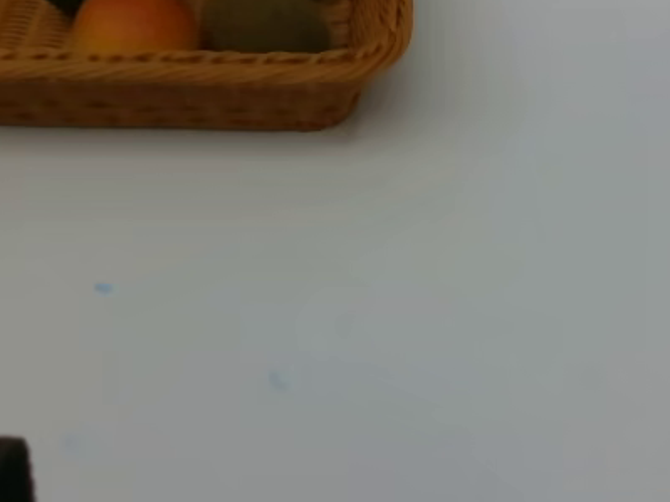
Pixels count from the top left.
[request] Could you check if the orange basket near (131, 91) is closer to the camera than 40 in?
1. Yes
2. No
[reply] 1
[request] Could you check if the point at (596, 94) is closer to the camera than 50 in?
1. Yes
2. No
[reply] 1
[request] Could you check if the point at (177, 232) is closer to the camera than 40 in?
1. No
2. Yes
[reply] 2
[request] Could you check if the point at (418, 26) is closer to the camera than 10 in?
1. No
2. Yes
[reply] 1
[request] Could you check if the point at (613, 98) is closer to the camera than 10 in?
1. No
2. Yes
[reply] 1
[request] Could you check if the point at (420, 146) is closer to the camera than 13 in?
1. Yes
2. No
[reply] 2
